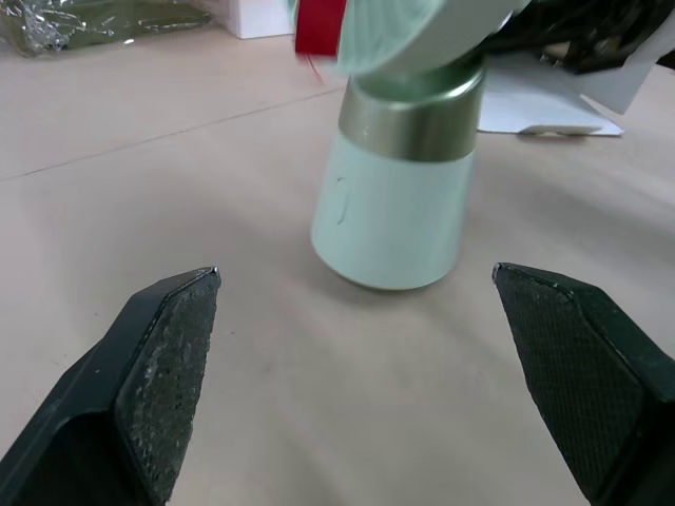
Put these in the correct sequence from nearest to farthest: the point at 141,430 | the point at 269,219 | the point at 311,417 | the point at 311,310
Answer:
1. the point at 141,430
2. the point at 311,417
3. the point at 311,310
4. the point at 269,219

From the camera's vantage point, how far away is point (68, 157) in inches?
11.31

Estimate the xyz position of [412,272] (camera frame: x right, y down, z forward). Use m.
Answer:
(0.037, 0.010, 0.204)

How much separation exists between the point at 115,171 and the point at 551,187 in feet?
1.044

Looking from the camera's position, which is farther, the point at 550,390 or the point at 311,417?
the point at 311,417

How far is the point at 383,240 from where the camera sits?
19.4cm

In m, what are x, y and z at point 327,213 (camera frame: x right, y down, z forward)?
(-0.005, -0.019, 0.206)

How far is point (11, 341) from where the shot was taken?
0.573ft

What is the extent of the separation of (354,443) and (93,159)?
0.262 metres

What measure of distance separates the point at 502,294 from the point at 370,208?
9.6cm

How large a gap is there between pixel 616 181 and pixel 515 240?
5.86 inches

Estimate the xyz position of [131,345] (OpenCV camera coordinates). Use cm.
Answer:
(-3.2, 1.4, 6.3)

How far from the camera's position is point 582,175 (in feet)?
1.104

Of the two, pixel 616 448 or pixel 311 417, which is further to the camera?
pixel 311 417

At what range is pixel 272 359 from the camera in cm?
17.9

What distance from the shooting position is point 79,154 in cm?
29.2

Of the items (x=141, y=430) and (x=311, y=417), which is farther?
(x=311, y=417)

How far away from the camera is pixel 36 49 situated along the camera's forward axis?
393 millimetres

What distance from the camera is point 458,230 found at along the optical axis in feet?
0.698

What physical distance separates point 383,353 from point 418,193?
74 mm

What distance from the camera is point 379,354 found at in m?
0.186

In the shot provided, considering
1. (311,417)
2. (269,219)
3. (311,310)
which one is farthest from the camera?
(269,219)

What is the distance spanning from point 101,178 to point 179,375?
246 mm
